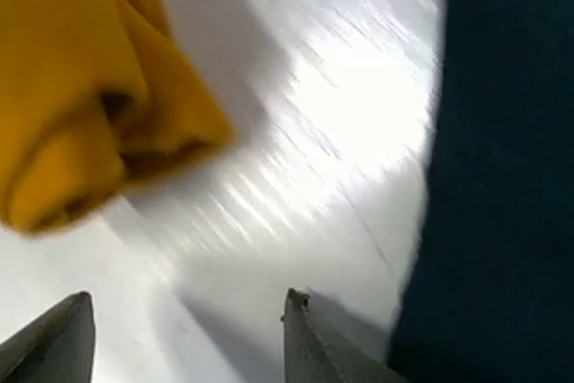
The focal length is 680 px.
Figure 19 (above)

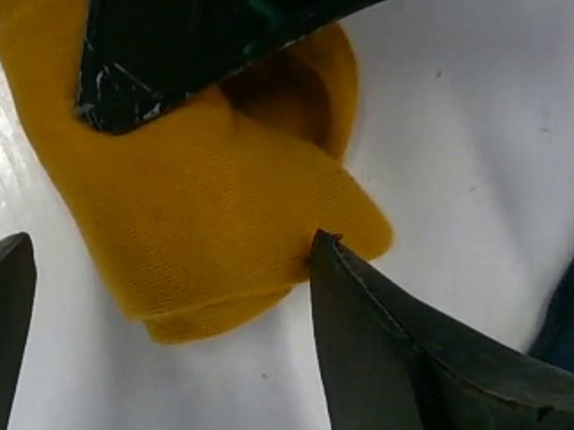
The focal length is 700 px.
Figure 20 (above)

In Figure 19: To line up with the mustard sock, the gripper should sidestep left.
